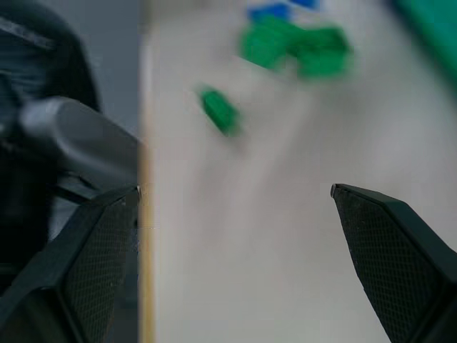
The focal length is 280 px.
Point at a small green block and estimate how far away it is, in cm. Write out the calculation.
Position in the image: (219, 111)
Edges: (209, 118), (228, 102)
Size in the image = sqrt((228 - 209)**2 + (118 - 102)**2) = 25 px
Actual size ~ 1.6 cm
Distance from the camera = focal length * actual size / size in the image = 280 * 1.6 / 25 = 17.9 cm
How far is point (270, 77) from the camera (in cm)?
20.1
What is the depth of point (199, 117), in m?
0.189
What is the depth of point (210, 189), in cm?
16.7
